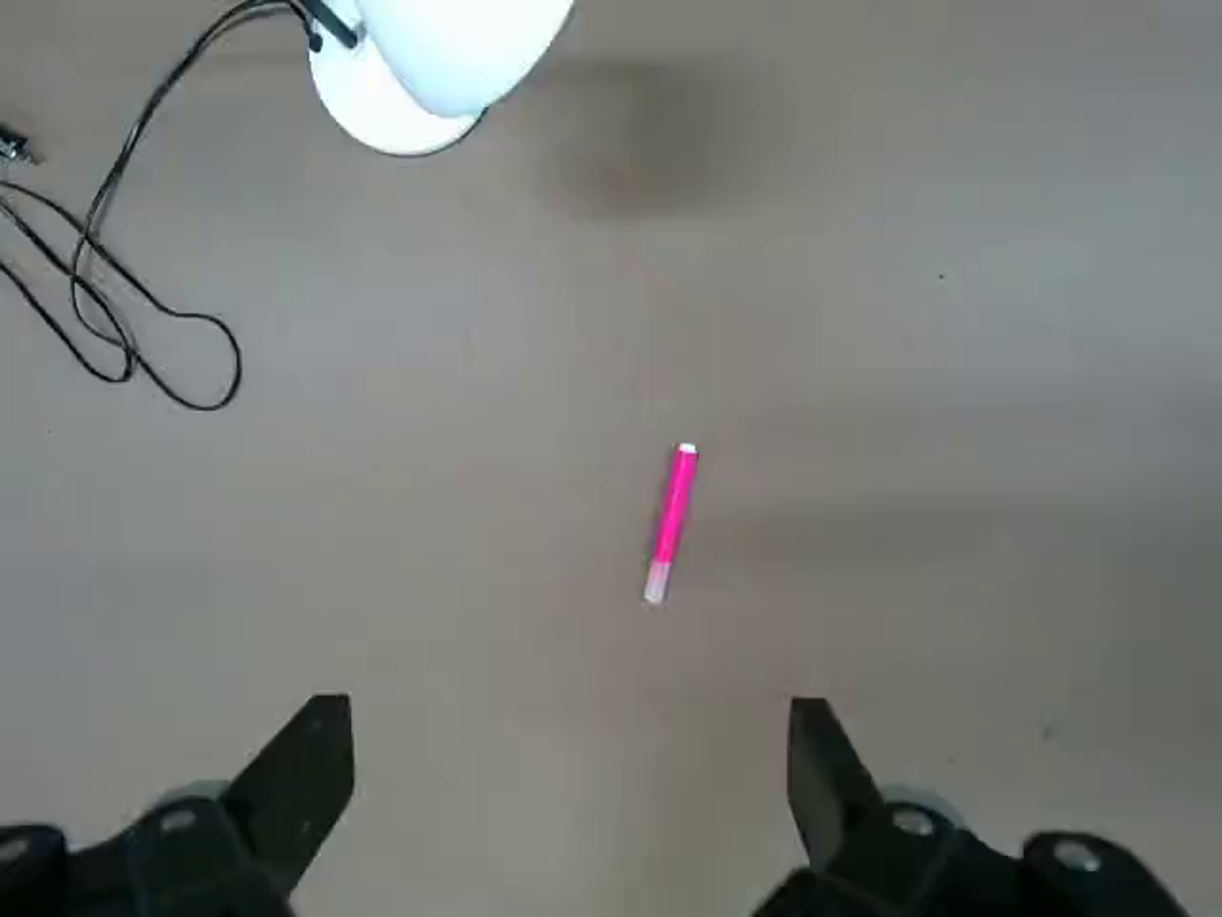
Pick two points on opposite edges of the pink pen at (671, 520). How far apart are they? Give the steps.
Actual size ≈ 13.4 cm
Edges: (653, 604), (689, 444)
Size in pixels = sqrt((689 - 653)^2 + (604 - 444)^2) = 164 px
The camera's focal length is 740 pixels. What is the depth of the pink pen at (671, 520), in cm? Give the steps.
Depth = focal length * actual size / size in pixels = 740 * 13.4 / 164 = 60.5 cm
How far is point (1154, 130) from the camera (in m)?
0.558
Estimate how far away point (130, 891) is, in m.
0.085
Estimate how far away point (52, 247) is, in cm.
57.8
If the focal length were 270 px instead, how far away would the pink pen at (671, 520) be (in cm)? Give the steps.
Depth = focal length * actual size / size in pixels = 270 * 13.4 / 164 = 22.1 cm
